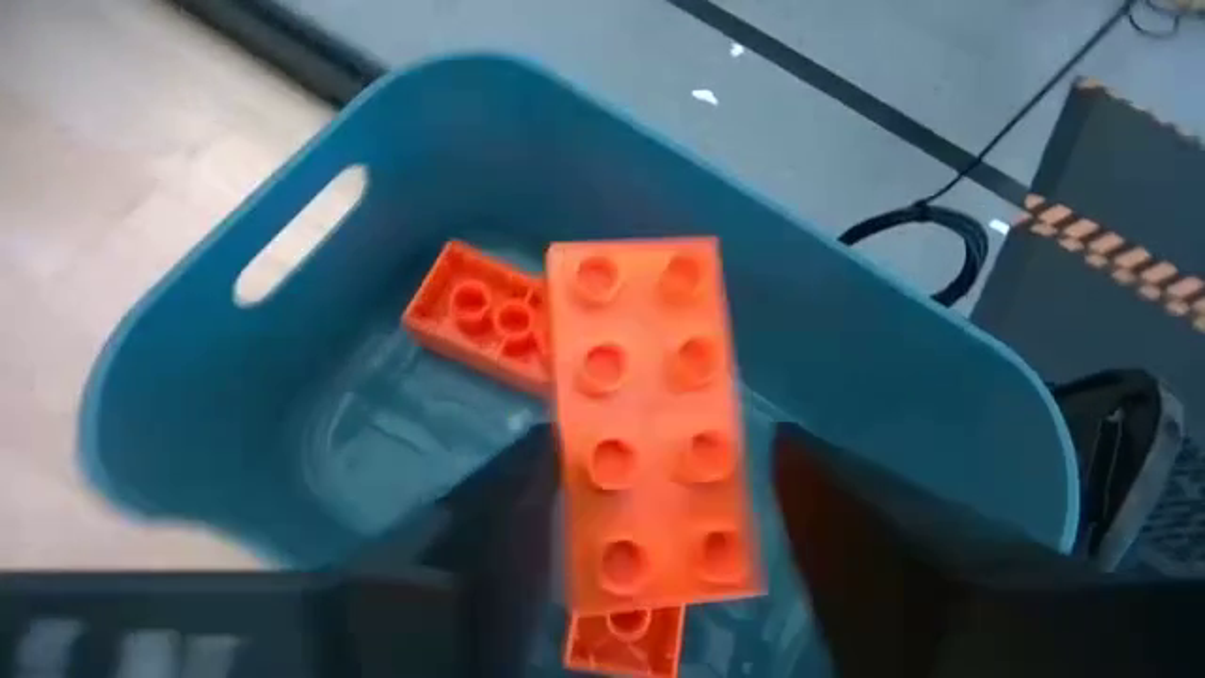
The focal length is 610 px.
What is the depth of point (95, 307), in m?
0.20
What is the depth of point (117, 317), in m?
0.20
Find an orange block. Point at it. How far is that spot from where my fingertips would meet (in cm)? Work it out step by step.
Where the fingertips would meet: pixel (664, 446), depth ≈ 10.9 cm
Orange block: pixel (659, 526), depth ≈ 9.9 cm
Ahead = object depth - fingertip depth = 9.9 - 10.9 = -1.0 cm
Right of the fingertips ≈ -0.2 cm
Down from the fingertips ≈ 1.1 cm
Straight-line distance = √(ahead² + right² + down²) = √((-1.0)² + (-0.2)² + 1.1²) = 1.5 cm
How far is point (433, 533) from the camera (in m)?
0.07
